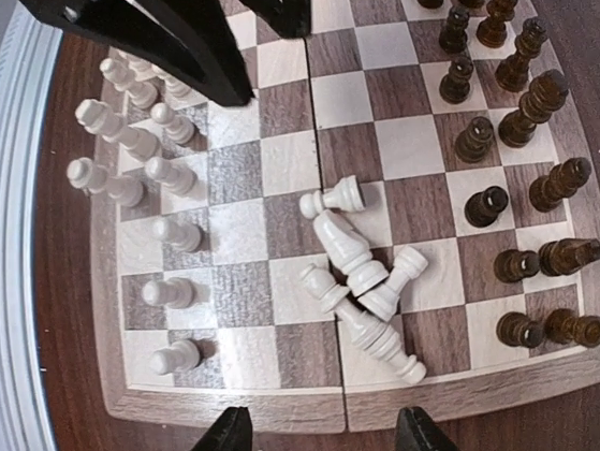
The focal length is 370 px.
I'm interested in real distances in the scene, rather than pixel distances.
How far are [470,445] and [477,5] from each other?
0.247 metres

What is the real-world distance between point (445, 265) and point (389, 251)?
0.087 feet

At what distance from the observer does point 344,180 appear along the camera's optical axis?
0.510 ft

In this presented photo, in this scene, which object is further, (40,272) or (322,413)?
(40,272)

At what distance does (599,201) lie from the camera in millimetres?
140

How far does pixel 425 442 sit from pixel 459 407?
0.091 metres

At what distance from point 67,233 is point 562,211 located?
0.313m

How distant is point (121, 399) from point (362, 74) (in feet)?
0.731

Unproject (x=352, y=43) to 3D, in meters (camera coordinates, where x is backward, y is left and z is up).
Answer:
(-0.180, -0.028, 0.099)

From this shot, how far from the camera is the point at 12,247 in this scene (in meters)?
0.246

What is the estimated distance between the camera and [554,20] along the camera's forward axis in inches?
7.15

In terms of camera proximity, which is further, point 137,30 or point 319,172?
point 319,172

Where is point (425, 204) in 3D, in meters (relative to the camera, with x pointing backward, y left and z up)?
(-0.159, -0.057, 0.010)

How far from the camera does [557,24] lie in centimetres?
18.1

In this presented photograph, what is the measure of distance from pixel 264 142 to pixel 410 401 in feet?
0.468

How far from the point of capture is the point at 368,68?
176 millimetres

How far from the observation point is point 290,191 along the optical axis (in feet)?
0.568

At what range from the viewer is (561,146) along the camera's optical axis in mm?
149

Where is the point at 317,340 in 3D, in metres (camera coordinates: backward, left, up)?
(-0.159, -0.008, -0.052)

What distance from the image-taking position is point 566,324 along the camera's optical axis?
0.123m

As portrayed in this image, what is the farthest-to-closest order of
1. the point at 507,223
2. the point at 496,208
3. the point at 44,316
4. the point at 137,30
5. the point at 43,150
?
the point at 43,150, the point at 44,316, the point at 507,223, the point at 496,208, the point at 137,30

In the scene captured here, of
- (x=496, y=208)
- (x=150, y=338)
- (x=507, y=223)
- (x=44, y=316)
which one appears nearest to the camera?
(x=496, y=208)

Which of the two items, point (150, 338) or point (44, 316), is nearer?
point (150, 338)
